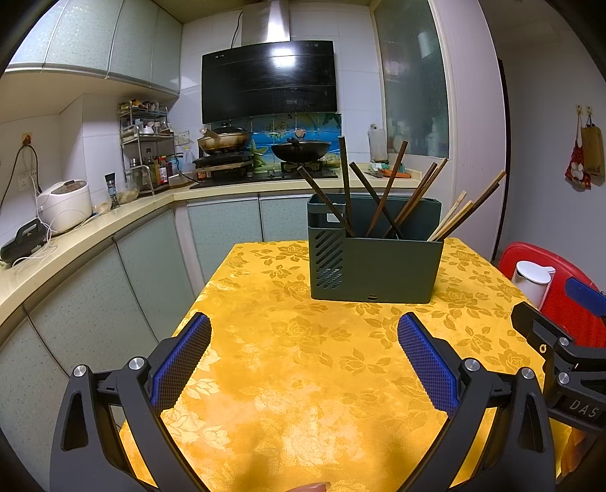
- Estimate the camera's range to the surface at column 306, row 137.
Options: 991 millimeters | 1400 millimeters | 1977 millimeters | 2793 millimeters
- 1400 millimeters
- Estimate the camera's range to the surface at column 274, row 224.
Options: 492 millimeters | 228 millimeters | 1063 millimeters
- 1063 millimeters
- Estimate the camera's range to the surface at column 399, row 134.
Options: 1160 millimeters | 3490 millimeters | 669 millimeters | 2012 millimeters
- 1160 millimeters
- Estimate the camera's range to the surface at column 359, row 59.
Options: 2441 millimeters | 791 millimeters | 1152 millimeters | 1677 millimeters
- 1152 millimeters
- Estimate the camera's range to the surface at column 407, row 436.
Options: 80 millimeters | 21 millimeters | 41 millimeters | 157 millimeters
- 157 millimeters
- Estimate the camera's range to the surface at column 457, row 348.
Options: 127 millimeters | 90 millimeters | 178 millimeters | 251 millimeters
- 251 millimeters
